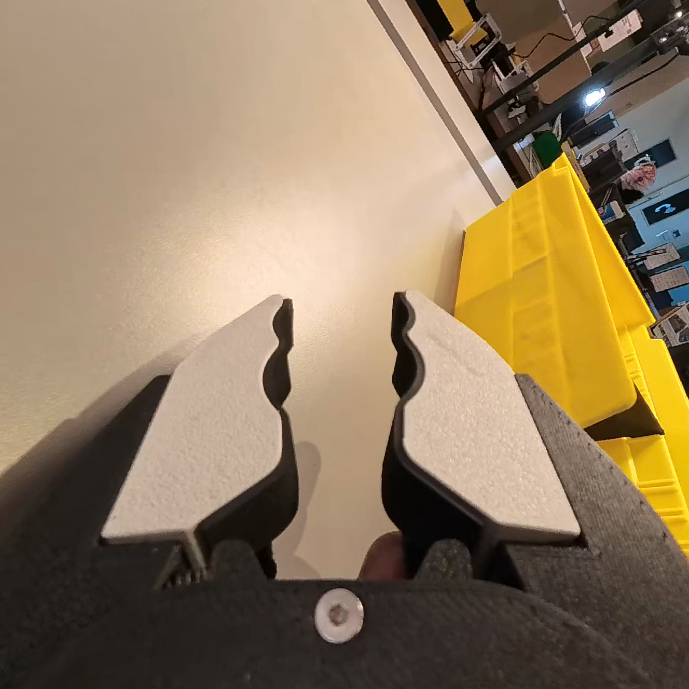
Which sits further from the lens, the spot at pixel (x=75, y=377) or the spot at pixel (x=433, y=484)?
For the spot at pixel (x=433, y=484) versus the spot at pixel (x=75, y=377), the deeper object is the spot at pixel (x=75, y=377).
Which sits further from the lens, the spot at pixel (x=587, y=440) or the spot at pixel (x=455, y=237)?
For the spot at pixel (x=455, y=237) versus the spot at pixel (x=587, y=440), the deeper object is the spot at pixel (x=455, y=237).
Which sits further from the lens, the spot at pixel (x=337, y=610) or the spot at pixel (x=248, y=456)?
For the spot at pixel (x=248, y=456) versus the spot at pixel (x=337, y=610), the deeper object is the spot at pixel (x=248, y=456).
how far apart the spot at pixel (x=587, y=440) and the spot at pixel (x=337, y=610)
Measured point to point, the spot at pixel (x=587, y=440) and the spot at pixel (x=337, y=610) are 5.4 centimeters apart.
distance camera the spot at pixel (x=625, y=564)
From where the picture was taken, the spot at pixel (x=625, y=564) is about 6.0 centimeters away.
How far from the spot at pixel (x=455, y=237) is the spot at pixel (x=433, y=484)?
As the crow flies, the spot at pixel (x=433, y=484) to the spot at pixel (x=455, y=237) is 35.0 centimeters.
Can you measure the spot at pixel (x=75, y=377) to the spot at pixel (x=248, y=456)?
Going straight from the spot at pixel (x=75, y=377) to the spot at pixel (x=248, y=456) covers 7.1 centimeters.
